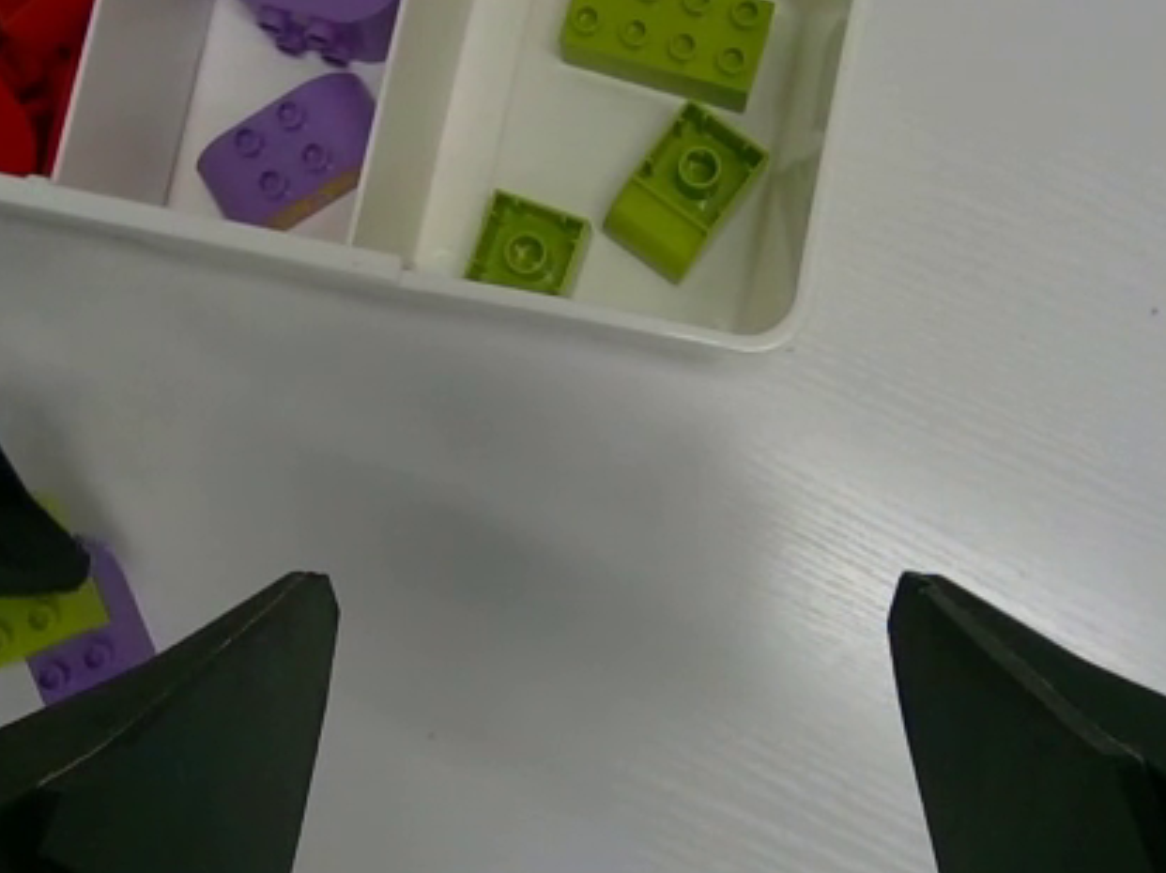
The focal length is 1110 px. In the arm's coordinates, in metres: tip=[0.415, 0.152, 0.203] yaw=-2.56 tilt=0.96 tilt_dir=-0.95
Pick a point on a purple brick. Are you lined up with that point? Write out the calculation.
Purple brick: at (294, 153)
Where the gripper would land, going straight down: (654, 565)
Offset right in the image ≈ -0.113 m
Offset up in the image ≈ 0.130 m
Image right, in the arm's axes = (cos(yaw), sin(yaw)) = (cos(-2.56), sin(-2.56)) = (-0.836, -0.549)
Image up, in the arm's axes = (-sin(yaw), cos(yaw)) = (0.549, -0.836)
Move = offset right * image right + offset up * image up = -0.113 * (-0.836, -0.549) + 0.130 * (0.549, -0.836) = (0.166, -0.047) m
Goal = tip + move = (0.415, 0.152) + (0.166, -0.047) = (0.581, 0.105) m
Distance to move = sqrt(0.166^2 + (-0.047)^2) = 0.173 m
Lined up (within 0.02 m)? 0.173 >= 0.02, so no
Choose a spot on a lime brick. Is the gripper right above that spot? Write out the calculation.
Lime brick: at (671, 32)
Where the gripper would land, going straight down: (654, 565)
Offset right in the image ≈ 0.008 m
Offset up in the image ≈ 0.170 m
Image right, in the arm's axes = (cos(yaw), sin(yaw)) = (cos(-2.56), sin(-2.56)) = (-0.836, -0.549)
Image up, in the arm's axes = (-sin(yaw), cos(yaw)) = (0.549, -0.836)
Move = offset right * image right + offset up * image up = 0.008 * (-0.836, -0.549) + 0.170 * (0.549, -0.836) = (0.087, -0.147) m
Goal = tip + move = (0.415, 0.152) + (0.087, -0.147) = (0.502, 0.005) m
Distance to move = sqrt(0.087^2 + (-0.147)^2) = 0.171 m
Lined up (within 0.02 m)? 0.171 >= 0.02, so no
